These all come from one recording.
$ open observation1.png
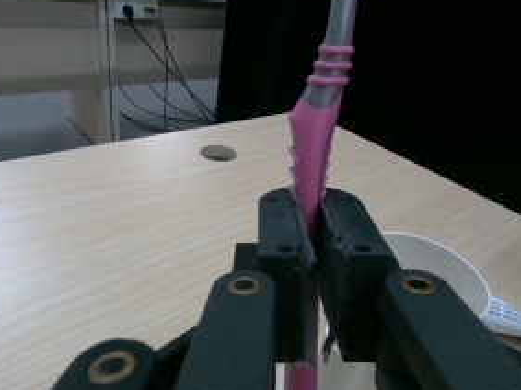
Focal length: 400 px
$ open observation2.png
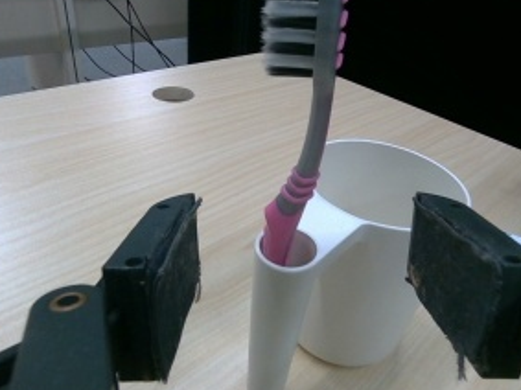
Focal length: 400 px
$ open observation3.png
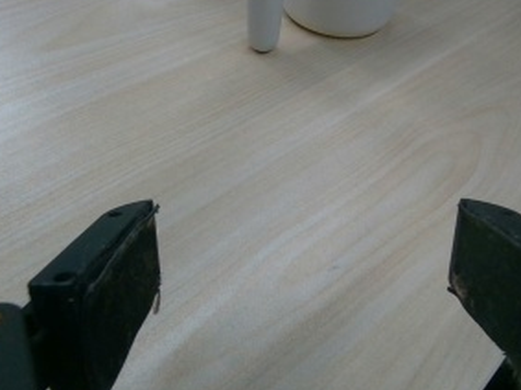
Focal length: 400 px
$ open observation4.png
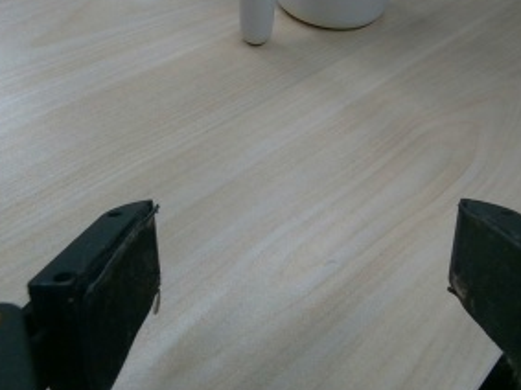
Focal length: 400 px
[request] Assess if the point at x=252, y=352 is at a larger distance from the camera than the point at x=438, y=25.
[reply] no
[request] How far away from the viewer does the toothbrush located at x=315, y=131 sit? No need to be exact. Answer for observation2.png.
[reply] 11 cm
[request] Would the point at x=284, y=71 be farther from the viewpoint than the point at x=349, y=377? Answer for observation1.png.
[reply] yes
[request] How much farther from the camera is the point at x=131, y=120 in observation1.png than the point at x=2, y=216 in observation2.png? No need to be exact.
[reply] 160 cm
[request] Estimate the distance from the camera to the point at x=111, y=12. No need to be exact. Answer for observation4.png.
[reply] 23 cm
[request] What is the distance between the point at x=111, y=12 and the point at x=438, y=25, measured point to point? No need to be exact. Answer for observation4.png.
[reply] 20 cm
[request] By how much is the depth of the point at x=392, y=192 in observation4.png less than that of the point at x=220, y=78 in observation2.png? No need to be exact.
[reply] 39 cm
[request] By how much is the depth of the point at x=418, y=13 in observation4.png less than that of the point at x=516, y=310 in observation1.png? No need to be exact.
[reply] 5 cm
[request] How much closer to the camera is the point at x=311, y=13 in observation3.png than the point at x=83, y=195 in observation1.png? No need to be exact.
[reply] 18 cm
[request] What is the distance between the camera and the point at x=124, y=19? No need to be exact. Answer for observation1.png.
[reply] 153 cm
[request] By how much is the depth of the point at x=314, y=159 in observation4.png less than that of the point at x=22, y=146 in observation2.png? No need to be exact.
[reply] 18 cm
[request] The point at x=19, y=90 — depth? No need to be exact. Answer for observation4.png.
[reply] 19 cm
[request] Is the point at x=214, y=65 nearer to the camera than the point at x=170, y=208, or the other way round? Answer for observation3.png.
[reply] the point at x=170, y=208
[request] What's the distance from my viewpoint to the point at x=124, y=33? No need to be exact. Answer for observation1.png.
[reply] 157 cm
